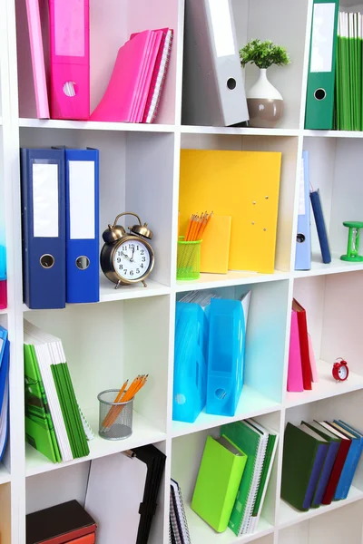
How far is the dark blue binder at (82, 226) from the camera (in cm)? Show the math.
Opposite edges: (82, 149), (82, 303)
Real size ~ 33.7 cm
Size in pixels = 303 - 149 = 154 px
Focal length ~ 640 px
Depth = focal length * real size / size in pixels = 640 * 33.7 / 154 = 140.1 cm
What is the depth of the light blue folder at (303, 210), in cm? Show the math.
Opposite edges: (303, 151), (303, 270)
Real size ~ 34.8 cm
Size in pixels = 270 - 151 = 119 px
Depth = focal length * real size / size in pixels = 640 * 34.8 / 119 = 187.2 cm
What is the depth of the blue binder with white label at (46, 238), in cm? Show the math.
Opposite edges: (42, 148), (45, 308)
Real size ~ 33.8 cm
Size in pixels = sqrt((45 - 42)**2 + (308 - 148)**2) = 160 px
Depth = focal length * real size / size in pixels = 640 * 33.8 / 160 = 135.2 cm
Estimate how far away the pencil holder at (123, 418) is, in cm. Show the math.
Opposite edges: (115, 389), (115, 440)
Real size ~ 13.1 cm
Size in pixels = 440 - 389 = 51 px
Depth = focal length * real size / size in pixels = 640 * 13.1 / 51 = 164.4 cm
